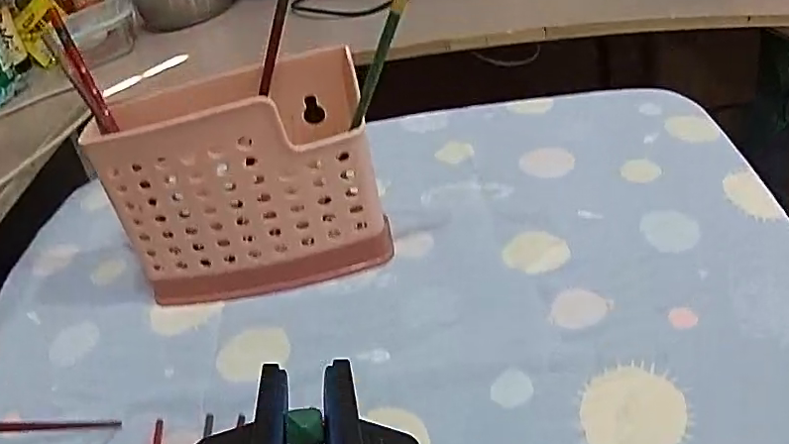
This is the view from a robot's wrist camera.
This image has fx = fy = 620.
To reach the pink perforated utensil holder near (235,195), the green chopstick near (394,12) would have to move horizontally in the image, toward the left.
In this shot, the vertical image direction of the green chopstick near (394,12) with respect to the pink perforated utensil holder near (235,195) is up.
